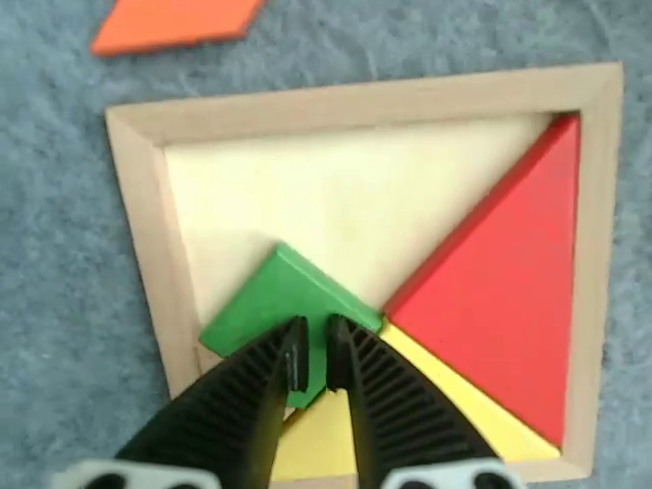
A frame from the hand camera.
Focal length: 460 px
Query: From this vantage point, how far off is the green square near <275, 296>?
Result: 11.9 centimetres
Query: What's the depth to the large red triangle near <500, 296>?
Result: 12.0 centimetres
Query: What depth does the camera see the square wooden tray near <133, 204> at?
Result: 11.2 centimetres
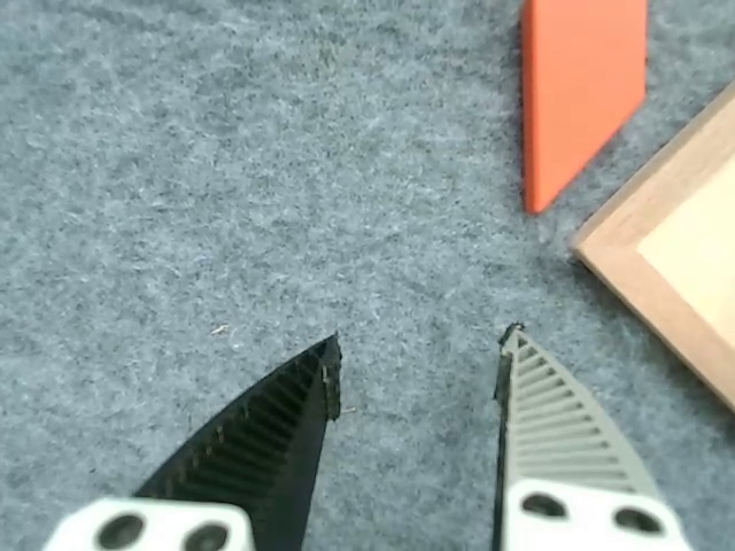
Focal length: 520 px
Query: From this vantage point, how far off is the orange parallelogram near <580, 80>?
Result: 11.5 centimetres
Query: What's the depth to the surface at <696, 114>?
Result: 12.5 centimetres
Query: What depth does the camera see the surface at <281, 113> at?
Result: 12.9 centimetres
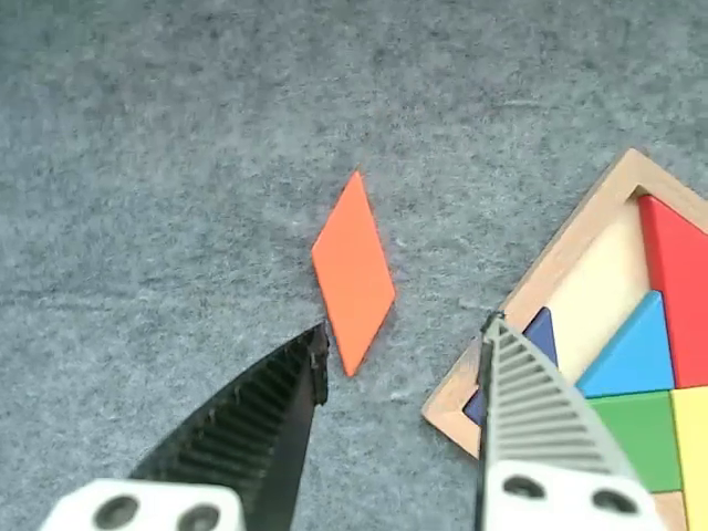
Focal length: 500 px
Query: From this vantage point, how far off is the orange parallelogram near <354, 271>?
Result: 18.0 centimetres
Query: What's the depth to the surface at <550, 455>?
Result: 8.1 centimetres
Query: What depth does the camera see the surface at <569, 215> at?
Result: 18.7 centimetres
